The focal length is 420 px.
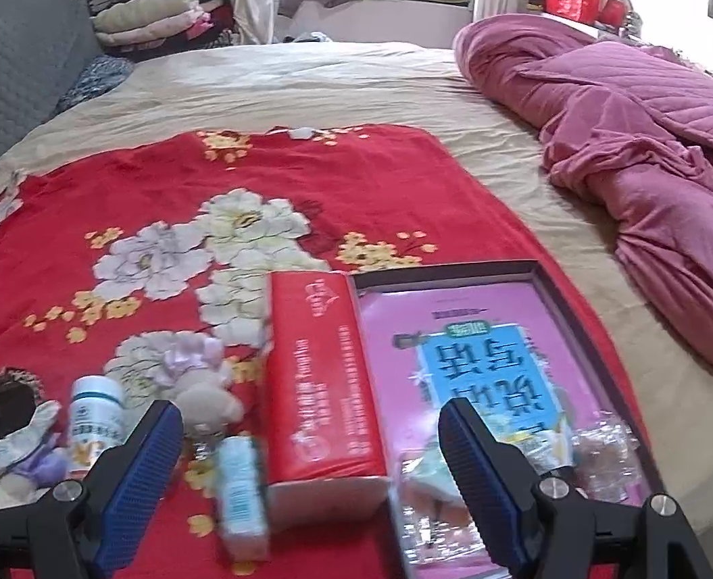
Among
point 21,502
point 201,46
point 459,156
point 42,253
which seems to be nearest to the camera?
point 21,502

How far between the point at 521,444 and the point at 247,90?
107.4 cm

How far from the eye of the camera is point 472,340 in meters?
0.394

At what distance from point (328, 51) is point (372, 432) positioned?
1.568 m

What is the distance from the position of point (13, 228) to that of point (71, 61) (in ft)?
3.696

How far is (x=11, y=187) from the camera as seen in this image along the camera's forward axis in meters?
0.586

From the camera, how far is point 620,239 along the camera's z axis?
520 mm

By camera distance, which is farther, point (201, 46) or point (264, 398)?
point (201, 46)

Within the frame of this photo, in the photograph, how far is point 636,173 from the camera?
1.581ft

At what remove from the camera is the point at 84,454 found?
240 mm

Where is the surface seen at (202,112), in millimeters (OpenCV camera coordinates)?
(-361, -429, 884)

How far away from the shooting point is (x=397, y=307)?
41.8 centimetres

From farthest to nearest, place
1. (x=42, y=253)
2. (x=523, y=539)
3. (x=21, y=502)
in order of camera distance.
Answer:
(x=42, y=253)
(x=21, y=502)
(x=523, y=539)

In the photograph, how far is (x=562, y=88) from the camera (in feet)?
2.419

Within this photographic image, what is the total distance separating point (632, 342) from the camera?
1.312 feet

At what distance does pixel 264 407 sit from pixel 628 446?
0.928ft

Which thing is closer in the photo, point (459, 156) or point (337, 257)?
point (337, 257)

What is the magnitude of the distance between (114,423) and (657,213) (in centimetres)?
64.4

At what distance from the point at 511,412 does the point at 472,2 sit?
10.393 feet

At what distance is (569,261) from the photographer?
0.512m

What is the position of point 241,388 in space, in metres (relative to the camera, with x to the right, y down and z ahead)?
(-0.098, 0.085, 0.341)

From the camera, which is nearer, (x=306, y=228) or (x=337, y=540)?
(x=337, y=540)

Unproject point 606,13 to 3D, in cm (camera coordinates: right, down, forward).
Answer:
(184.7, -193.9, 206.6)
